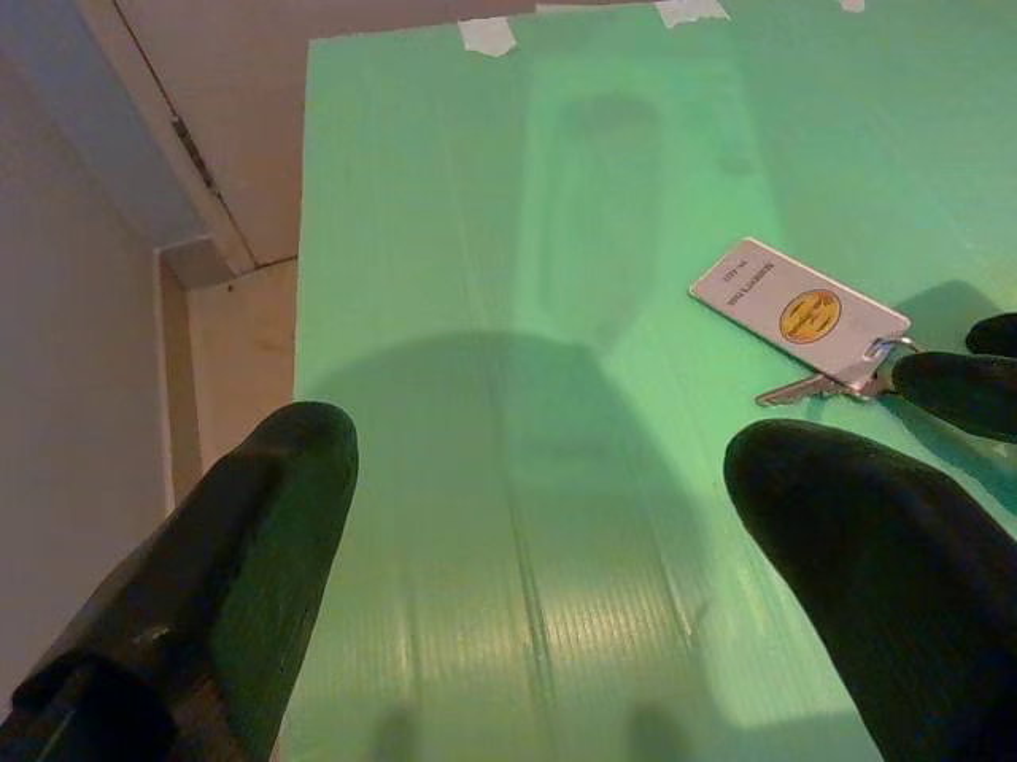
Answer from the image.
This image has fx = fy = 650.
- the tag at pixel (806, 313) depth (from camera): 272 millimeters
